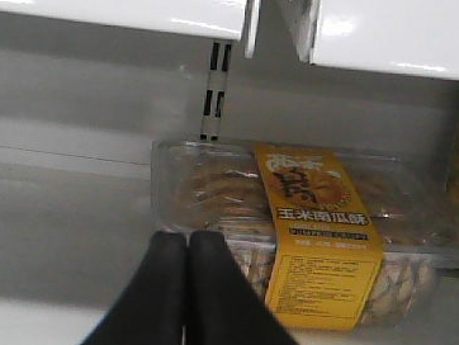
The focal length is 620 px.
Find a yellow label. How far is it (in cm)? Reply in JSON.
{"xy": [330, 242], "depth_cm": 42.5}
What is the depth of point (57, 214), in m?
0.588
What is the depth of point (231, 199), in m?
0.471
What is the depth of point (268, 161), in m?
0.523
